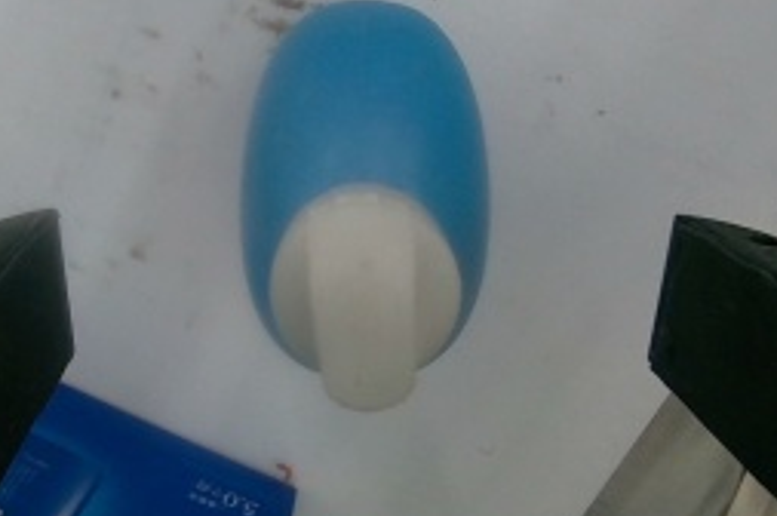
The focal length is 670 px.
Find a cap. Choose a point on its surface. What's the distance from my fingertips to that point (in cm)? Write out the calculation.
Where the fingertips would meet: at (349, 238), depth ≈ 11.4 cm
Cap: at (367, 311), depth ≈ 10.5 cm
Forward = object depth − fingertip depth = 10.5 − 11.4 = -0.9 cm
Right of the fingertips ≈ 0.2 cm
Down from the fingertips ≈ 1.1 cm
Distance = √(forward² + right² + down²) = √((-0.9)² + 0.2² + 1.1²) = 1.4 cm
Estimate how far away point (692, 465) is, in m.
0.449
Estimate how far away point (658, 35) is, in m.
0.274
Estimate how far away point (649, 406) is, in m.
0.317
